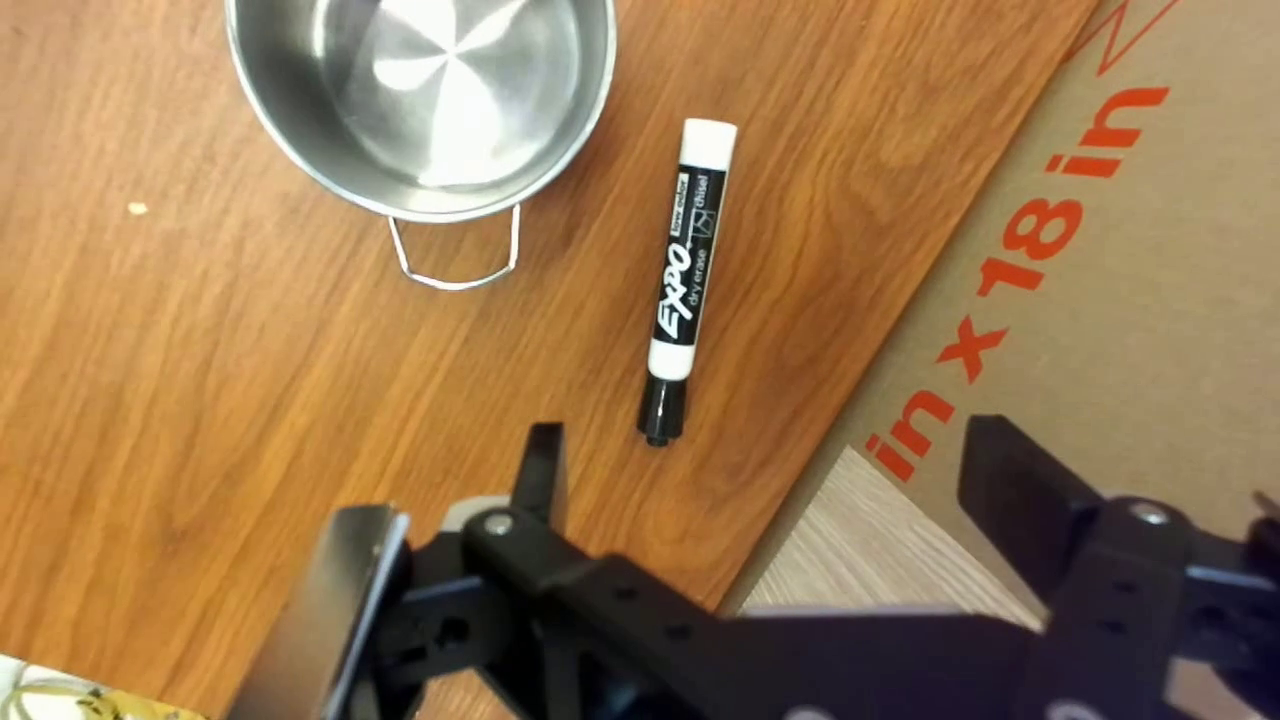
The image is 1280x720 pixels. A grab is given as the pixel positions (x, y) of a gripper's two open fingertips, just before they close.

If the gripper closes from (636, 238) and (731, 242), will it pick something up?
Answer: Yes

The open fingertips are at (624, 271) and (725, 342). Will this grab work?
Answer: Yes

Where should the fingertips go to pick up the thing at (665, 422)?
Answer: [[626, 286], [726, 296]]

